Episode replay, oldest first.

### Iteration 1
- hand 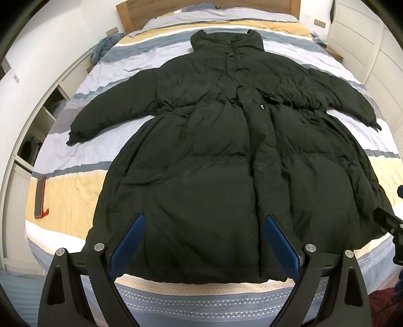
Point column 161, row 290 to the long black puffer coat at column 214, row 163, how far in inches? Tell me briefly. About 8.8 in, straight-line.

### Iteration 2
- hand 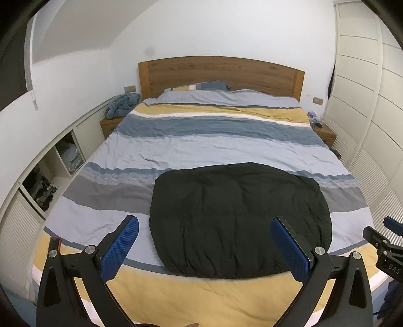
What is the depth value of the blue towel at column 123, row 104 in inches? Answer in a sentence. The depth is 55.1 in.
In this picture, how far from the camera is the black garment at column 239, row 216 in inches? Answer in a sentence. The camera is 14.3 in from the black garment at column 239, row 216.
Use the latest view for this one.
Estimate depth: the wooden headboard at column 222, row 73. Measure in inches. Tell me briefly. Approximately 53.7 in.
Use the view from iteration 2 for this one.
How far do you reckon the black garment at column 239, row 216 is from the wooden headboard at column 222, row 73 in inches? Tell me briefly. About 59.4 in apart.
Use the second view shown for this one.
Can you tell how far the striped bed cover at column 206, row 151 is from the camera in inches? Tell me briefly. Roughly 31.6 in from the viewpoint.
